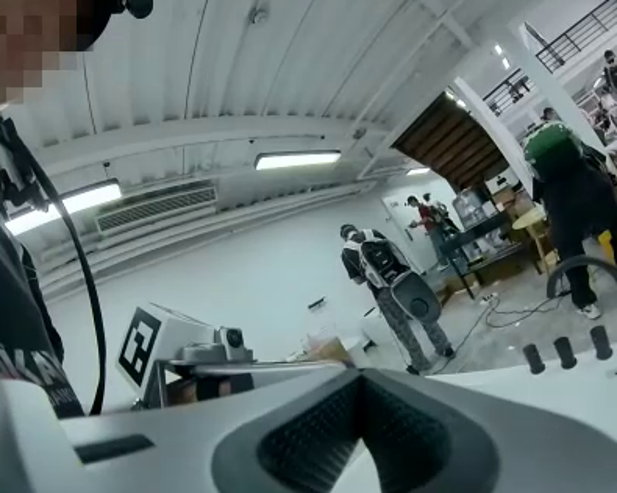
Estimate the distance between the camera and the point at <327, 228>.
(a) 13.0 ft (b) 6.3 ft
(a)
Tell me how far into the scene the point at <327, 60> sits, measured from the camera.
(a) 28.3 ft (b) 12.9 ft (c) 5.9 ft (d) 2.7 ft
(c)
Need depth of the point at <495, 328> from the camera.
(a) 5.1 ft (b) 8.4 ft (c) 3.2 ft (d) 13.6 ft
(a)
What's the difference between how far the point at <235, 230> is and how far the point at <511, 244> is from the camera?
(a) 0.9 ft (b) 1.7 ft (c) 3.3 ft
(c)
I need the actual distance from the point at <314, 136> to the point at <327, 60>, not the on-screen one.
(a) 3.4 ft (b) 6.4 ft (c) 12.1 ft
(a)
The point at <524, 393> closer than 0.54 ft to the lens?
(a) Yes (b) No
(b)
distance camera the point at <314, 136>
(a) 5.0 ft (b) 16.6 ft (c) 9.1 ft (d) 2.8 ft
(c)
